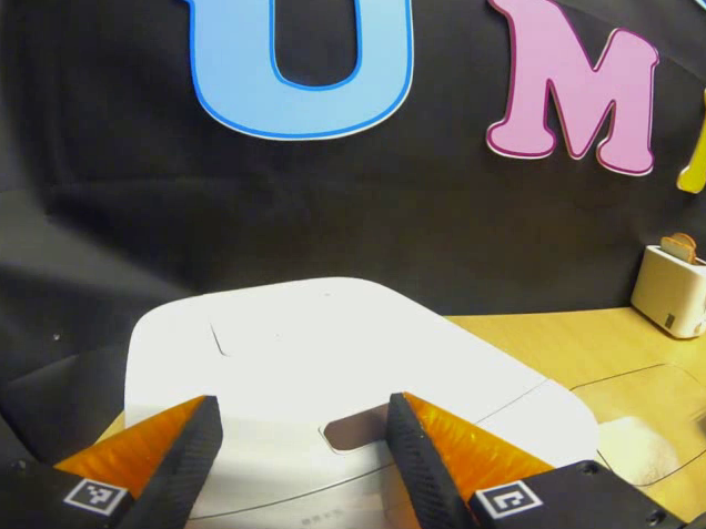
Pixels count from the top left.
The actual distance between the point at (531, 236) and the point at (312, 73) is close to 43.6 cm.
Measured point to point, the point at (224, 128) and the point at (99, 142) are 20.5 cm apart.
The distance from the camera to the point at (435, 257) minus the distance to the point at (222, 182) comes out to 9.7 cm.
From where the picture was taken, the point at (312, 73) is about 38.5 cm away.
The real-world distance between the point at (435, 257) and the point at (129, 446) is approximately 51.3 cm.
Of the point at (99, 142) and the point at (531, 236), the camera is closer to the point at (99, 142).
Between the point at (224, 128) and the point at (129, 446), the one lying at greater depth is the point at (224, 128).
